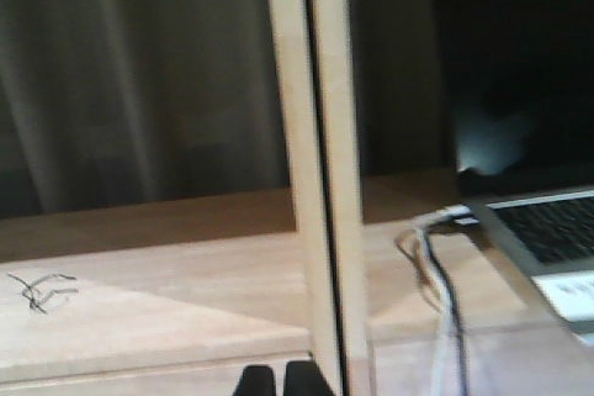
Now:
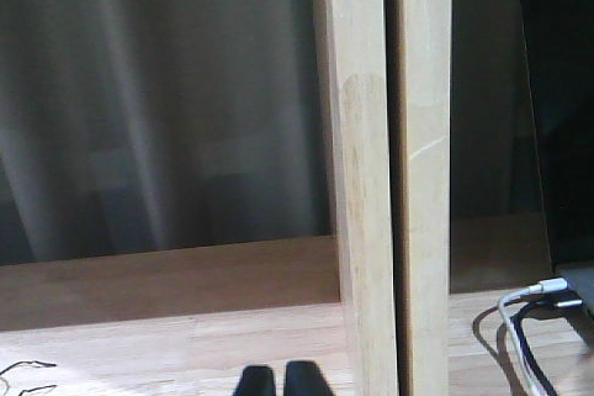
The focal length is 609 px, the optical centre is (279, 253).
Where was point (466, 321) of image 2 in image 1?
[390, 237]
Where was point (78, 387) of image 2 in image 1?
[94, 290]
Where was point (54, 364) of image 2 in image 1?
[75, 277]
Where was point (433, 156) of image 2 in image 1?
[342, 89]
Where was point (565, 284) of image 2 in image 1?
[464, 208]
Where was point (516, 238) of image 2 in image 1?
[439, 184]
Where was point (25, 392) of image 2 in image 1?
[53, 294]
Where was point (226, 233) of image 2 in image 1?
[206, 192]
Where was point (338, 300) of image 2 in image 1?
[295, 229]
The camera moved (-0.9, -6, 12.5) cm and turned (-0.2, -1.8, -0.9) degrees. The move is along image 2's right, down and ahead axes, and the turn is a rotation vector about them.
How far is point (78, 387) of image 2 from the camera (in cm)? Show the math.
Same point in image 1: (94, 290)
Lens distortion: small
Without the rotation = (94, 290) rotated by (0.2, 1.8, 0.9) degrees = (114, 285)
Disparity in y = 285 − 387 = -102 px
Pixels from centre = 285 − 253 = 32 px
Depth = (focal length × move down − pixels from centre × move ahead) / disparity = (609 × (-6) − 32 × 12.5) / (-102) = (-3654 − 400) / (-102) = -4054 / (-102) = 39.7 cm
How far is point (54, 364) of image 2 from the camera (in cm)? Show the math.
Same point in image 1: (75, 277)
Lens distortion: small
Without the rotation = (75, 277) rotated by (0.2, 1.8, 0.9) degrees = (96, 272)
Disparity in y = 272 − 364 = -92 px
Pixels from centre = 272 − 253 = 19 px
Depth = (focal length × move down − pixels from centre × move ahead) / disparity = (609 × (-6) − 19 × 12.5) / (-92) = (-3654 − 237.5) / (-92) = -3891.5 / (-92) = 42.3 cm
